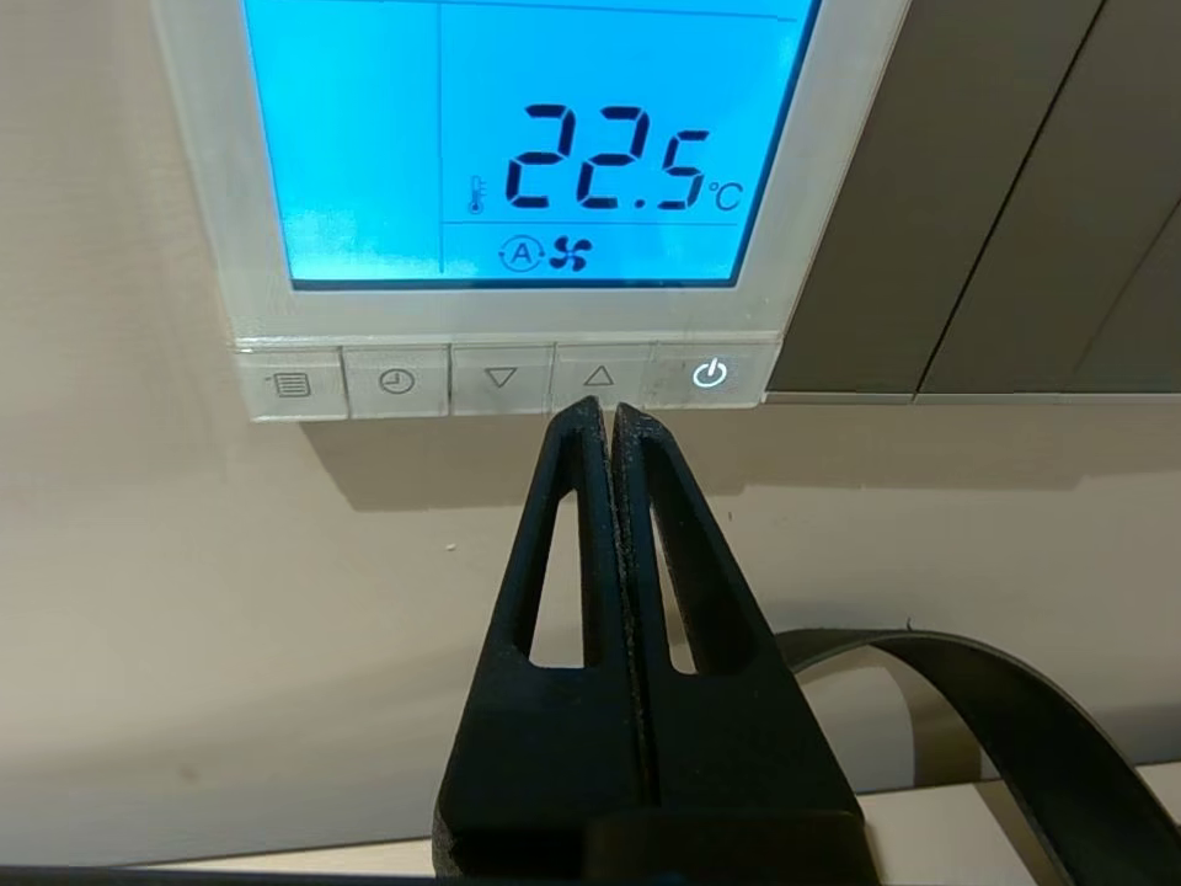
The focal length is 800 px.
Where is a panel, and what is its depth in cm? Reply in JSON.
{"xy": [210, 186], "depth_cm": 10.1}
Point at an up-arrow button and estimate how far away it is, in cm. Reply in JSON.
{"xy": [598, 373], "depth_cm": 13.2}
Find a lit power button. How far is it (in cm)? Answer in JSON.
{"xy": [711, 375], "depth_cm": 13.4}
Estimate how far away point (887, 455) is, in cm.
18.4
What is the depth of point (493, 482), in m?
0.174
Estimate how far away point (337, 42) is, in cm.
9.1
